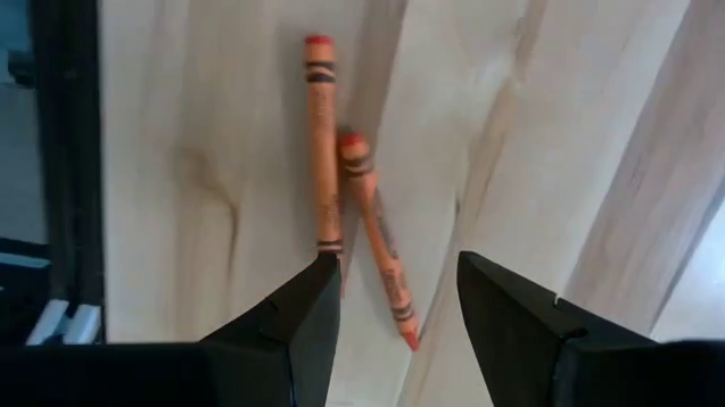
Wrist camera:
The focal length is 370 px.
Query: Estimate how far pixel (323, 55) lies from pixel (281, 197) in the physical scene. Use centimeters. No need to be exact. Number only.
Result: 5
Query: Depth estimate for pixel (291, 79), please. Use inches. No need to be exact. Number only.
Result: 5
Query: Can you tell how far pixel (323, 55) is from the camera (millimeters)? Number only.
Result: 115
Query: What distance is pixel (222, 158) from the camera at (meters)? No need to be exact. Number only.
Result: 0.13
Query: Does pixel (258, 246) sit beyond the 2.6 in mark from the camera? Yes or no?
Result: yes
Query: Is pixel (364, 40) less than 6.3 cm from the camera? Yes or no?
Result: no
